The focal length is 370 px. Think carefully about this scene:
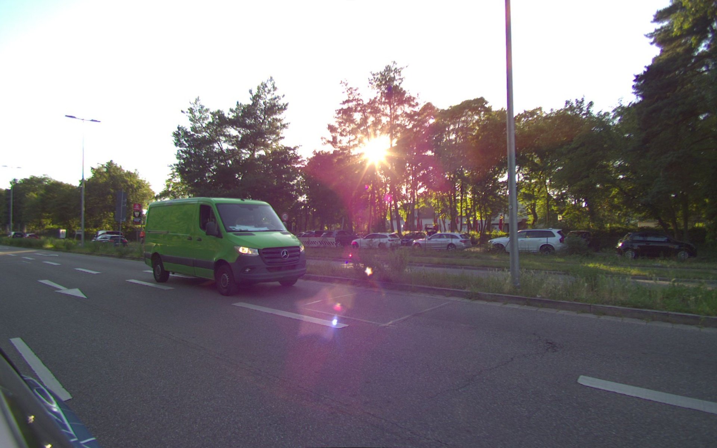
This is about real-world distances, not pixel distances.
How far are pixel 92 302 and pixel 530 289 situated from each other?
360 inches

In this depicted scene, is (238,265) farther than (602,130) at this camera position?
No

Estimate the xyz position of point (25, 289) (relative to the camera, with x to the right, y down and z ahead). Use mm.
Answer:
(-8979, 1763, 10203)

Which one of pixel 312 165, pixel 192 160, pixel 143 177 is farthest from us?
pixel 143 177

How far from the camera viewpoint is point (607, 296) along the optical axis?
21.4 ft

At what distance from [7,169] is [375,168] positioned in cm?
4919

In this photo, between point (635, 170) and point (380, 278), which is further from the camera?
point (635, 170)

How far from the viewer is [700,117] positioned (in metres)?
20.2

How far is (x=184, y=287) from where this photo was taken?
32.5 ft

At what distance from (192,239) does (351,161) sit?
38.8m

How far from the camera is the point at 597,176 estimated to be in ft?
83.8

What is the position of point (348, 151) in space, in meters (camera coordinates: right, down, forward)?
(-0.49, -8.91, 47.71)

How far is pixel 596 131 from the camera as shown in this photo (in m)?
29.8

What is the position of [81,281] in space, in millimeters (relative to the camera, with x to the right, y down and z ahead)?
(-8297, 1758, 11410)

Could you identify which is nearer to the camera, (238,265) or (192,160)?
(238,265)

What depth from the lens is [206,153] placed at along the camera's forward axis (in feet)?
98.2

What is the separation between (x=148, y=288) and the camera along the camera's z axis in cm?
969

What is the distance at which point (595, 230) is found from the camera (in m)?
32.1

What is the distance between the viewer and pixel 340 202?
159ft

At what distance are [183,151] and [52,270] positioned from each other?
1750 cm

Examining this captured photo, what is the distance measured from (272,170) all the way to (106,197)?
141 feet

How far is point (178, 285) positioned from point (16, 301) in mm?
3352

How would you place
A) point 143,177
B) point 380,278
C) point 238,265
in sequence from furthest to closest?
point 143,177 > point 380,278 > point 238,265
